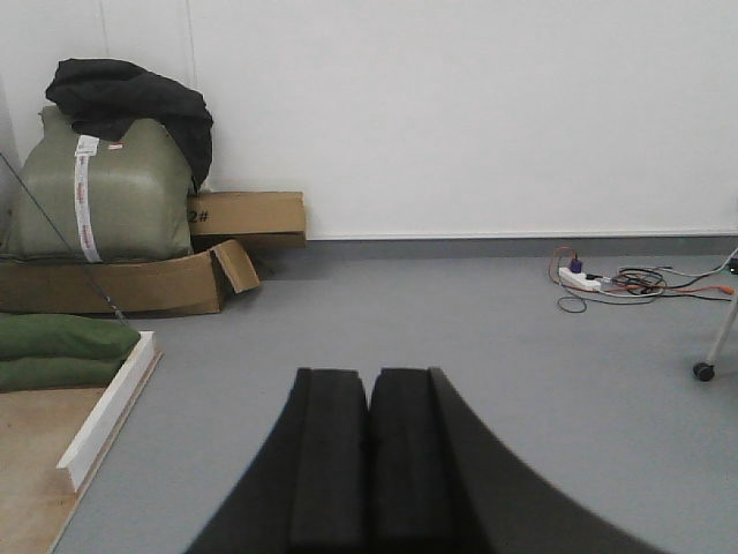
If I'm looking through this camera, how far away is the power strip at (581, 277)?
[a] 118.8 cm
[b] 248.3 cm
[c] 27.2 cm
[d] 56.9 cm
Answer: b
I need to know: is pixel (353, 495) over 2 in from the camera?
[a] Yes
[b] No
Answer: a
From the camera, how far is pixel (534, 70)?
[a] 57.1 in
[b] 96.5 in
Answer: b
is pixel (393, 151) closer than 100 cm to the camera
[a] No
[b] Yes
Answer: a
